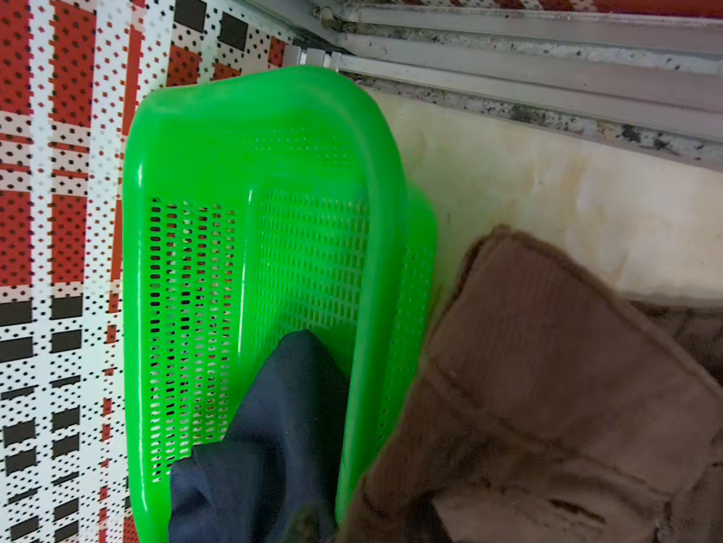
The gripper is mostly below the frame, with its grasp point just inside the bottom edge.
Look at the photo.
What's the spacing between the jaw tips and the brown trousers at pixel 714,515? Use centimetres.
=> About 14.7 centimetres straight-line.
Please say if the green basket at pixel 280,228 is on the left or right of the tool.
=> Easy: left.
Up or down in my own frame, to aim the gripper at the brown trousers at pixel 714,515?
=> You'd move down.
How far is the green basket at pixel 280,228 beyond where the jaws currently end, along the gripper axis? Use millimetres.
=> 261 millimetres ahead.
